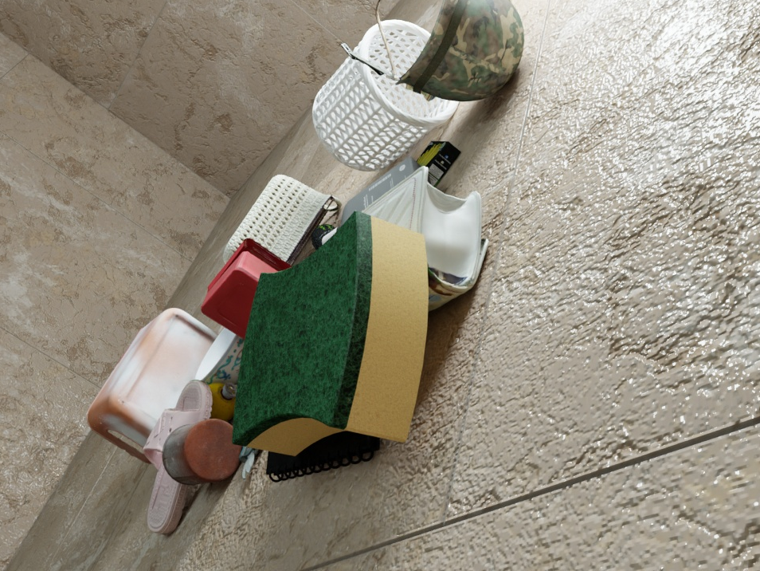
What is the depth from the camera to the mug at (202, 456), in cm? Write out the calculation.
Edge pixels: (162, 452), (241, 452)
True size across the view ≈ 11.4 cm
Size in pixels = 241 − 162 = 79 px
Focal length ≈ 730 px
Depth = focal length × true size / size in pixels = 730 × 11.4 / 79 = 105.3 cm
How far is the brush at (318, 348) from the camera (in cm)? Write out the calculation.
Edge pixels: (362, 212), (362, 435)
True size across the view ≈ 22.1 cm
Size in pixels = 435 − 212 = 223 px
Depth = focal length × true size / size in pixels = 730 × 22.1 / 223 = 72.3 cm
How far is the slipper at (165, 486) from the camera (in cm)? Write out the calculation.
Edge pixels: (191, 380), (159, 534)
True size across the view ≈ 24.3 cm
Size in pixels = √((191 − 159)² + (534 − 380)²) = 157 px
Depth = focal length × true size / size in pixels = 730 × 24.3 / 157 = 113.0 cm
